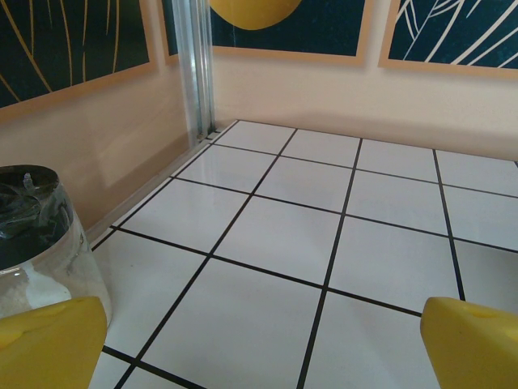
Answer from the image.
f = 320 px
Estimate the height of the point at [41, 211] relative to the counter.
10.4 cm.
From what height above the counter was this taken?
19.7 cm.
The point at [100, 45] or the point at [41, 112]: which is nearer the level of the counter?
The point at [41, 112].
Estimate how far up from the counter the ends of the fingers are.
11.6 cm.
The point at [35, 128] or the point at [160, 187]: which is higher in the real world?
The point at [35, 128].
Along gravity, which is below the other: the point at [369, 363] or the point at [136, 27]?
The point at [369, 363].
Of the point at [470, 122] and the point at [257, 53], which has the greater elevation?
The point at [257, 53].
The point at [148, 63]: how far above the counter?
10.5 cm.
